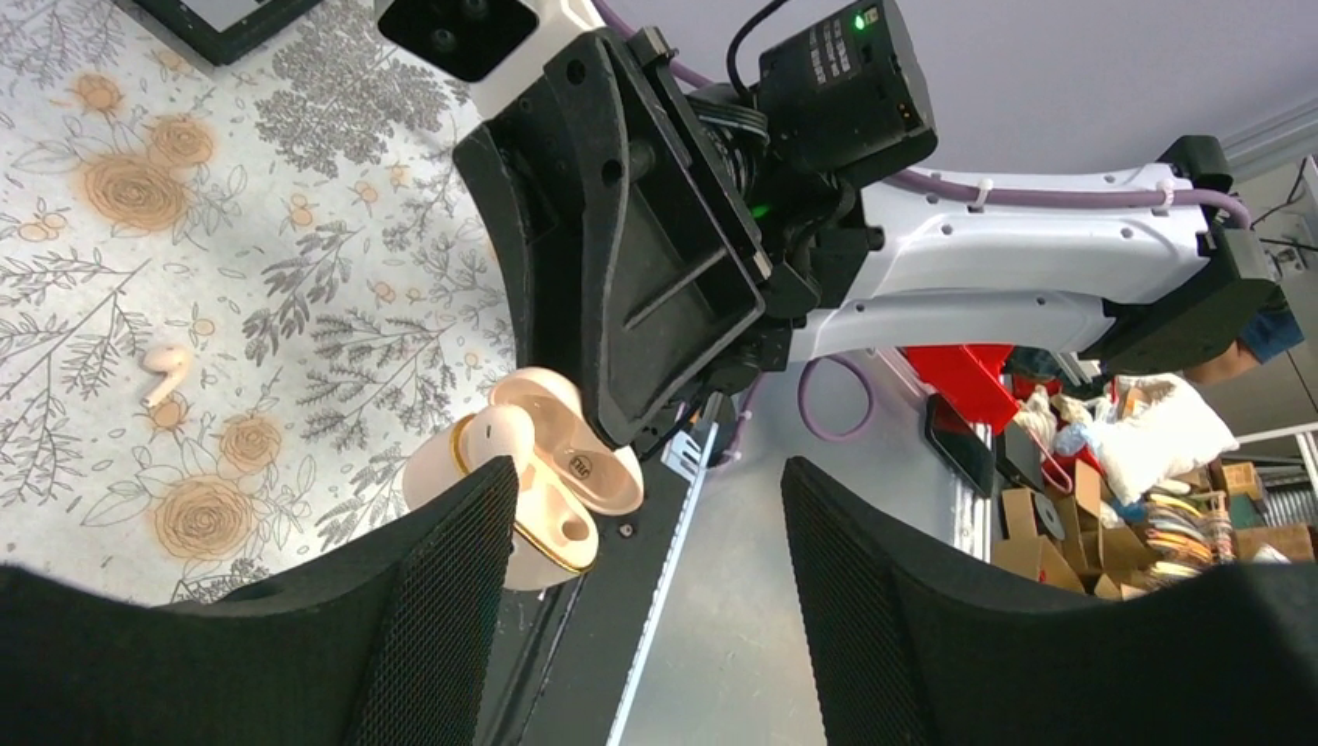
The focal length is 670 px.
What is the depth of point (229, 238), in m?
0.362
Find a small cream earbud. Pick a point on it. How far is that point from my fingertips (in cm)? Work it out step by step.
Where the fingertips would meet: pixel (652, 464), depth ≈ 14.9 cm
Small cream earbud: pixel (167, 361), depth ≈ 32.4 cm
Forward = object depth - fingertip depth = 32.4 - 14.9 = 17.5 cm
Right of the fingertips ≈ -24.0 cm
Down from the fingertips ≈ -2.8 cm
Total distance = √(forward² + right² + down²) = √(17.5² + (-24.0)² + (-2.8)²) = 29.8 cm
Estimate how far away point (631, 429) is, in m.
0.180
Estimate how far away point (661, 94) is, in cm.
21.6
